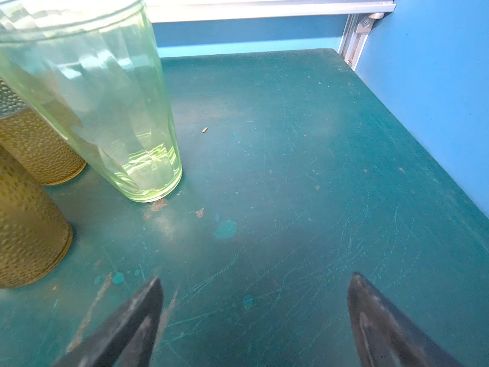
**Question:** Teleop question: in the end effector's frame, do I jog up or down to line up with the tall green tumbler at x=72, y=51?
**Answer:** Up.

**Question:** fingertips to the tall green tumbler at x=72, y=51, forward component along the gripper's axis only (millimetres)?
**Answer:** 45 mm.

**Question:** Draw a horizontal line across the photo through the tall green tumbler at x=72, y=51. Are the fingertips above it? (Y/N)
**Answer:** N.

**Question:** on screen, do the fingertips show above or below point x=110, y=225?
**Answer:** Below.

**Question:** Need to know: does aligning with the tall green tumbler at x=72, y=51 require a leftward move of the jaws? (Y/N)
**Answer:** Y.

